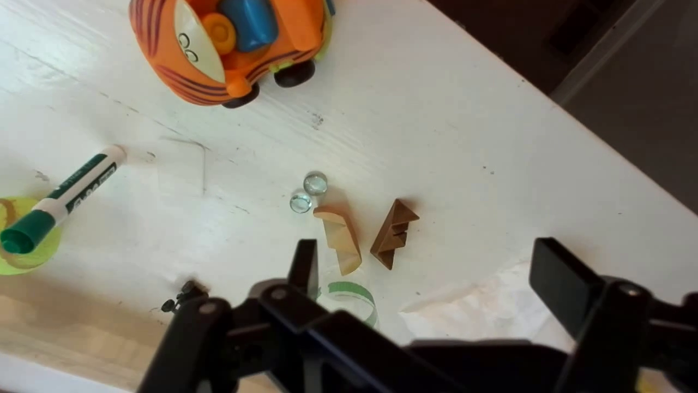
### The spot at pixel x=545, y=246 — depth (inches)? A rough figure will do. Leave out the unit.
6

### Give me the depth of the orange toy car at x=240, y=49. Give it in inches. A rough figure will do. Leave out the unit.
9

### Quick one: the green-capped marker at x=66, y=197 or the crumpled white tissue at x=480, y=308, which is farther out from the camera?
crumpled white tissue

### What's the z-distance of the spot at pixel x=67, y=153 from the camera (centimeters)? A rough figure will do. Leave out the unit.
32

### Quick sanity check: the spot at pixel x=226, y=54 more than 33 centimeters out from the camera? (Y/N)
N.

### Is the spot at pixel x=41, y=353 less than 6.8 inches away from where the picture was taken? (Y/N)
N.

